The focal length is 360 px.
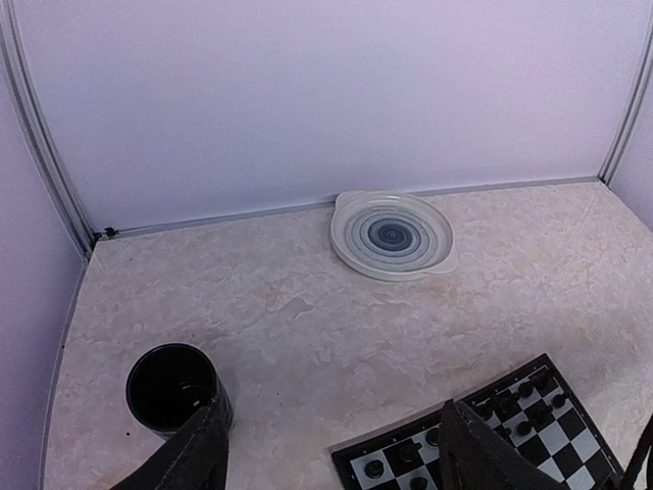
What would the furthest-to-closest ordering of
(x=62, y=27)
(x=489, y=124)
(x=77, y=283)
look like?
(x=489, y=124) > (x=77, y=283) > (x=62, y=27)

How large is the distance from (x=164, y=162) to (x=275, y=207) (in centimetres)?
20.8

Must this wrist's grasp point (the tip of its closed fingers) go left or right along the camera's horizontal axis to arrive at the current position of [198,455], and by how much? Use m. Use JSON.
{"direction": "left", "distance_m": 0.032}

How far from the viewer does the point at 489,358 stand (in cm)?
39.3

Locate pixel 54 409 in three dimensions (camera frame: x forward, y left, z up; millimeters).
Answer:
(323, 337, -203)

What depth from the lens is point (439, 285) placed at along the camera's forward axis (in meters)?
0.480

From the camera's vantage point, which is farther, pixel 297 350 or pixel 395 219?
pixel 395 219

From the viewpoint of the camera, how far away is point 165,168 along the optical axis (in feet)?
1.737

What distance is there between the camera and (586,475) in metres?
0.256

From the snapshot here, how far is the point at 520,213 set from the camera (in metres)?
0.600

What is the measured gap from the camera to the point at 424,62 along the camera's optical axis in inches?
19.52

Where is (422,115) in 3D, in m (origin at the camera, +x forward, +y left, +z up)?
(0.561, -0.158, 0.216)

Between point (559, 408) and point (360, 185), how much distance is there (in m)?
0.475

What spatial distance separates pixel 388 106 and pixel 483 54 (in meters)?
0.188

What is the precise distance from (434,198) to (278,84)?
1.098ft

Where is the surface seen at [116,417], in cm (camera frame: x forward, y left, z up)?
(33.1, 24.1, -19.5)

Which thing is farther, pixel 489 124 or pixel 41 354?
pixel 489 124

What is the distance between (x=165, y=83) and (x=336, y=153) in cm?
29.1

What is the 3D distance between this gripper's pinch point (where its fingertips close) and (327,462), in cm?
27.0

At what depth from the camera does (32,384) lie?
0.346 m

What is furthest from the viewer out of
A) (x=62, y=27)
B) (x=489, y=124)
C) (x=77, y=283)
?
(x=489, y=124)

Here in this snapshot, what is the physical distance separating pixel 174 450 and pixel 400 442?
0.989 ft

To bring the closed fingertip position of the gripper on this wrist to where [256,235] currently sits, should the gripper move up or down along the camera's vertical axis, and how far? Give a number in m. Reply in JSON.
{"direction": "up", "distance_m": 0.067}

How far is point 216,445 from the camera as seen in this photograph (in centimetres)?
8.7

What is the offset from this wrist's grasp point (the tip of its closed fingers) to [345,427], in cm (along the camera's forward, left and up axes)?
(24.4, -1.7, -13.6)

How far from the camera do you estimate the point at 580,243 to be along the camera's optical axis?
1.784ft

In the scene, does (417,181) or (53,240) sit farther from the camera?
(417,181)
